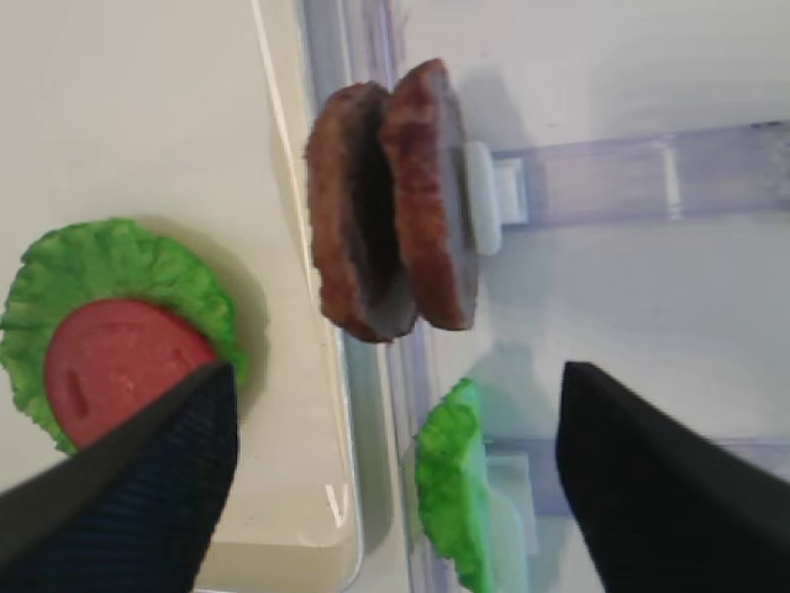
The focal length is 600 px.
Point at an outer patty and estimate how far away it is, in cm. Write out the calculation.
Pixel: (365, 295)
Opposite edges: (339, 90), (371, 341)
Apparent size = √((371 − 339)² + (341 − 90)²) = 253 px
Physical size ≈ 8.1 cm
Depth = focal length × physical size / apparent size = 600 × 8.1 / 253 = 19.2 cm
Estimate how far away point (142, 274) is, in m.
0.27
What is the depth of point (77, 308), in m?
0.28
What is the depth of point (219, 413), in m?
0.11
